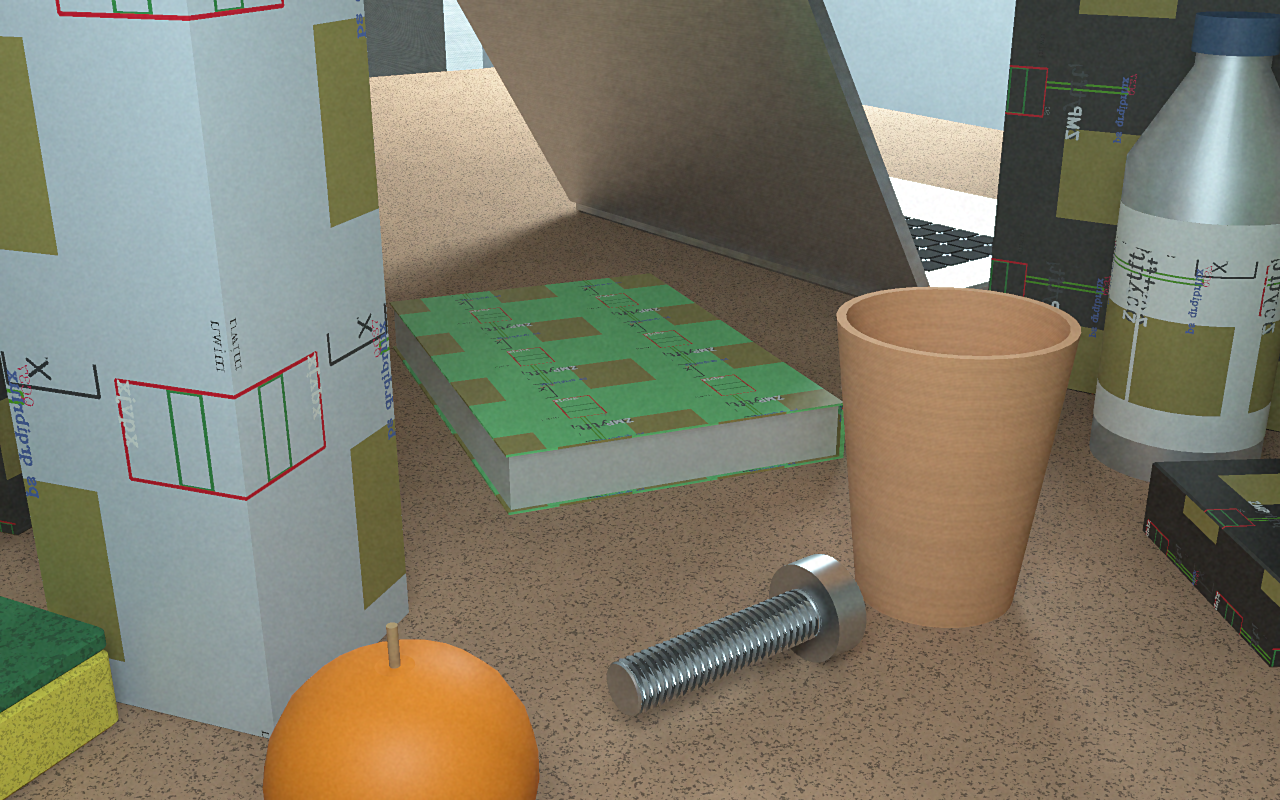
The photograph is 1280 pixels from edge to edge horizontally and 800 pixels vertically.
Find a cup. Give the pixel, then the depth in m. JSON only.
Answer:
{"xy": [948, 443], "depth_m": 0.387}

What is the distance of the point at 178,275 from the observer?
0.318 m

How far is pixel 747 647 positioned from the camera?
37.4 centimetres

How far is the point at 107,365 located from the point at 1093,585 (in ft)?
1.027

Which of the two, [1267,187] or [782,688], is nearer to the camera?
[782,688]

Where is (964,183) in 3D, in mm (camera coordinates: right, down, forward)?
(255, -170, 1043)

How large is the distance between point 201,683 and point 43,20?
176 mm

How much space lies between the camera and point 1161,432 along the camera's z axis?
0.510 m

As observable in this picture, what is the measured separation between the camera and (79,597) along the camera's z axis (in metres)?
0.369

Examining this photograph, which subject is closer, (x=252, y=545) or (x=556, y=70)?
(x=252, y=545)

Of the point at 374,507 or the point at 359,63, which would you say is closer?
the point at 359,63

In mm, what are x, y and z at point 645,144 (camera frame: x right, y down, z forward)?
(3, -156, 809)

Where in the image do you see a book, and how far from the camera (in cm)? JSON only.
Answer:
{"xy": [607, 391], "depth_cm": 54.5}

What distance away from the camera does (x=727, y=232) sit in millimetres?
814

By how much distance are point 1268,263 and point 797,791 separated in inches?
10.99

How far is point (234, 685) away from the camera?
1.180 feet

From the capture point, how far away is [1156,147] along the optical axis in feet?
1.605

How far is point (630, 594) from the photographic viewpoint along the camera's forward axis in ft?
1.434

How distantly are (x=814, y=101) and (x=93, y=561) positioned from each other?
41.6 cm
